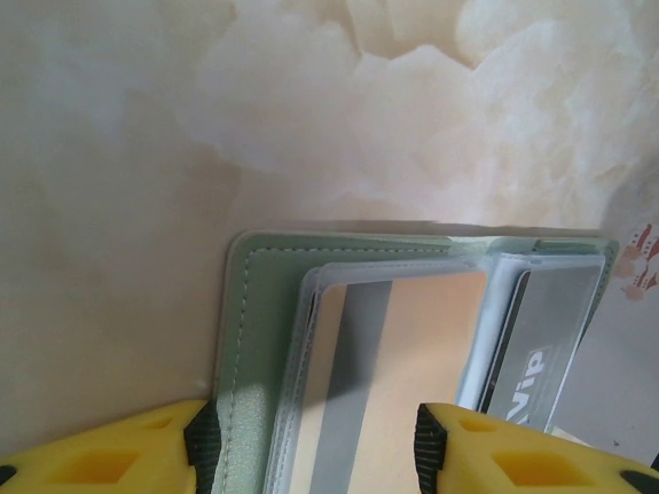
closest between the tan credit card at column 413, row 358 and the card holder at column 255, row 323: the card holder
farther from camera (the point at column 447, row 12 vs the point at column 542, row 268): the point at column 542, row 268
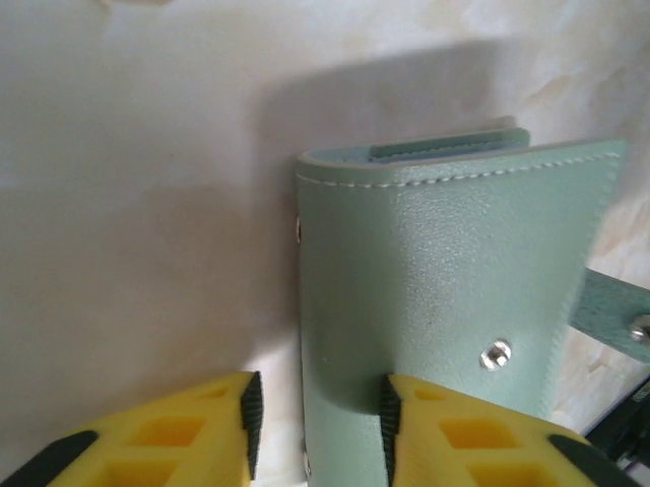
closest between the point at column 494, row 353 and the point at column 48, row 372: the point at column 48, row 372
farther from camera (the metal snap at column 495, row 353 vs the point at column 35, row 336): the metal snap at column 495, row 353
